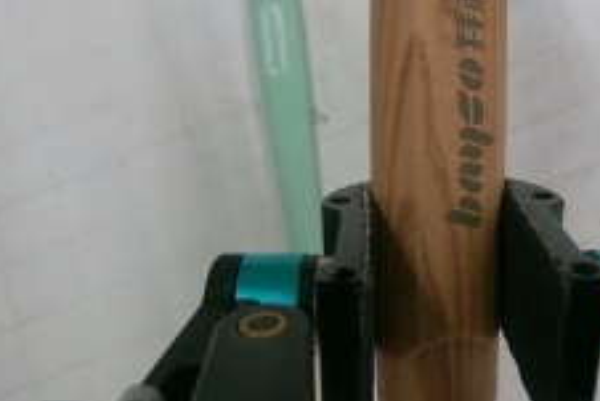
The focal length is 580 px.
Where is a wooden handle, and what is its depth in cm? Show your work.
Location: (436, 54)
Opposite edges: (373, 156), (503, 156)
Span in the image = 503 - 373 = 130 px
Real span ≈ 2.2 cm
Distance = focal length * real span / span in the image = 580 * 2.2 / 130 = 9.8 cm
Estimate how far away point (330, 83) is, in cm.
18.6
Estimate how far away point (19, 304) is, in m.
0.184
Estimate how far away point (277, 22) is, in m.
0.183
